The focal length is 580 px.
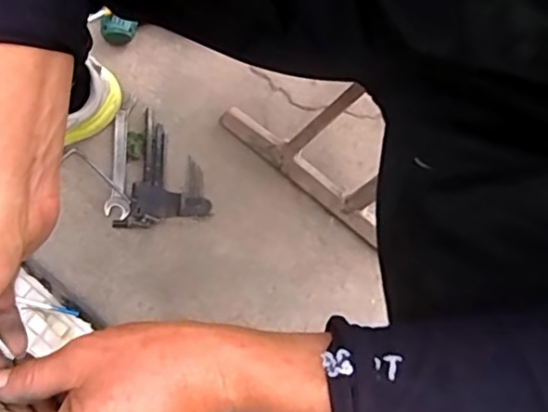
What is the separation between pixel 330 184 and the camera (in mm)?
846

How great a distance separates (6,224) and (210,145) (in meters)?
0.59

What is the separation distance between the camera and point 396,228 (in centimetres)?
50.0

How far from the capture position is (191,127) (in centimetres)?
83.7

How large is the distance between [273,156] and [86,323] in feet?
1.12

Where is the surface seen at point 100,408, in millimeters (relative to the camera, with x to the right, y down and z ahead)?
(-81, 95, 260)

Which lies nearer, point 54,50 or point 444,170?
point 54,50

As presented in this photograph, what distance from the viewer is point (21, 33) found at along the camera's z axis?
270 millimetres

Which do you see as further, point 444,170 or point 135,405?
point 444,170

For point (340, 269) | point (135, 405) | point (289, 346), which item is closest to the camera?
point (135, 405)

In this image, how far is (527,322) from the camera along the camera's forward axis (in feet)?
1.05

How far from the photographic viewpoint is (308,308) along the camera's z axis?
0.82 metres

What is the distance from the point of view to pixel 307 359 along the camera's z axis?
0.29 m

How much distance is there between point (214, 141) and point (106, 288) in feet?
0.85

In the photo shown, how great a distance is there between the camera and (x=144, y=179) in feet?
2.59

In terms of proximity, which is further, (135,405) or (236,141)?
(236,141)

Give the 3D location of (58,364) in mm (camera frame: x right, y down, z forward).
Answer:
(-110, 82, 283)

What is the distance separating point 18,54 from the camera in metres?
0.27

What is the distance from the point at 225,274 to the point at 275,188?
0.14 m

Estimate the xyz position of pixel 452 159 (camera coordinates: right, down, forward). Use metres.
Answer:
(0.128, -0.035, 0.482)

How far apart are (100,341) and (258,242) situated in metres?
0.53

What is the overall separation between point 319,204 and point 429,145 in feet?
1.13

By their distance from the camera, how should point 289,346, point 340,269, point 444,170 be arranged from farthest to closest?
1. point 340,269
2. point 444,170
3. point 289,346
